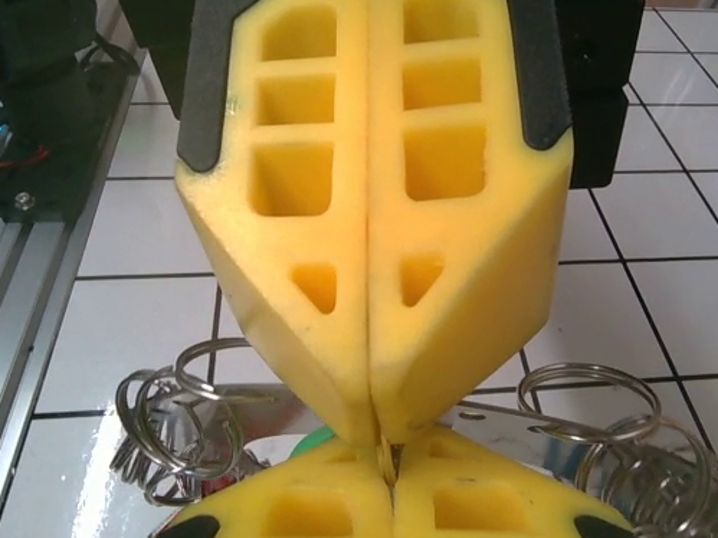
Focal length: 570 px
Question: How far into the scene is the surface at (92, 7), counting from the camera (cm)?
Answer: approx. 41.3 cm

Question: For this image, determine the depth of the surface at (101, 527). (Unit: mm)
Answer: approx. 300 mm

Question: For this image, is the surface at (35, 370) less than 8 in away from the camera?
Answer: nope

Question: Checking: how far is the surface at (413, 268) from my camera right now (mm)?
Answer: approx. 64 mm

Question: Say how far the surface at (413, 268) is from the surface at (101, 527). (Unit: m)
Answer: approx. 0.304 m

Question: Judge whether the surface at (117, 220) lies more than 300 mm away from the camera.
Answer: yep

